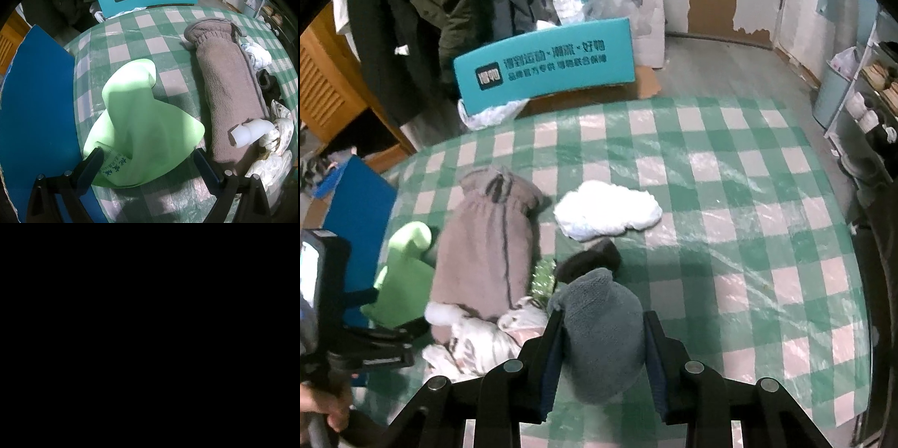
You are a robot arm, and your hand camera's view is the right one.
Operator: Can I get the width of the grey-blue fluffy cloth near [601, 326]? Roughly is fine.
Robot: Around 3 cm.
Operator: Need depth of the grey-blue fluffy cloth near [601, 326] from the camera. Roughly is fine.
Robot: Around 10 cm.
